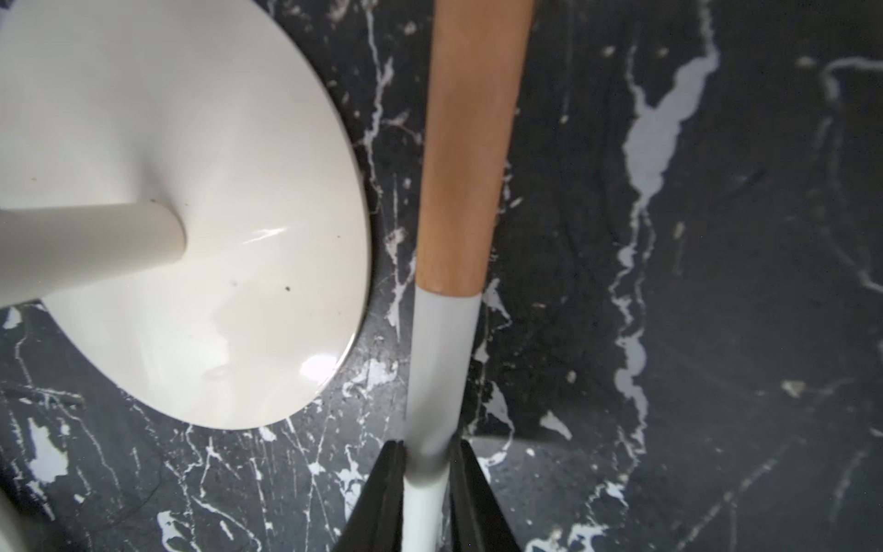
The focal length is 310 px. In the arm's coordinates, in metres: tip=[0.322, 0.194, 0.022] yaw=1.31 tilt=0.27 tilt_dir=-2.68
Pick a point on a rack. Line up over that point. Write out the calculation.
Rack: at (215, 215)
Where the gripper would land: (430, 455)
Error right in the image: about -0.068 m
Error up in the image: about 0.067 m
Image right, in the arm's axes = (cos(yaw), sin(yaw)) = (cos(1.31), sin(1.31)) = (0.258, 0.966)
Image up, in the arm's axes = (-sin(yaw), cos(yaw)) = (-0.966, 0.258)
Move = error right * image right + error up * image up = -0.068 * (0.258, 0.966) + 0.067 * (-0.966, 0.258) = (-0.082, -0.048) m
New position = tip + move = (0.322, 0.194) + (-0.082, -0.048) = (0.240, 0.146) m
Distance to move = sqrt((-0.082)^2 + (-0.048)^2) = 0.095 m
Lined up to begin with (within 0.02 m)? 0.095 >= 0.02, so no
